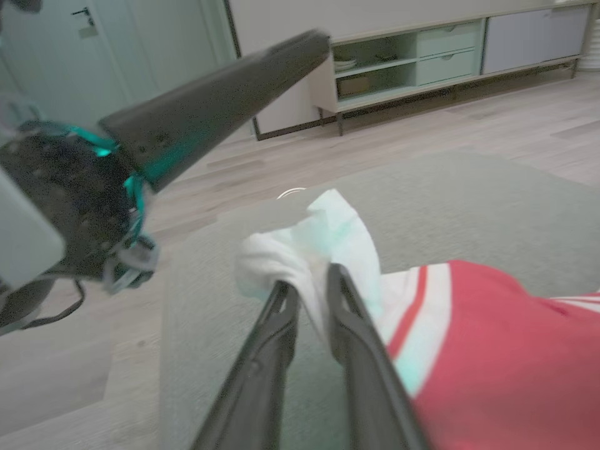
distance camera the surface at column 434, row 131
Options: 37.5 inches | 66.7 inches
66.7 inches
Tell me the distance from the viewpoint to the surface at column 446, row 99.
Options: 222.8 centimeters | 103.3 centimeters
222.8 centimeters
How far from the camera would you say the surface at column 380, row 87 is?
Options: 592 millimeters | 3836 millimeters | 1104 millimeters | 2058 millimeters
2058 millimeters
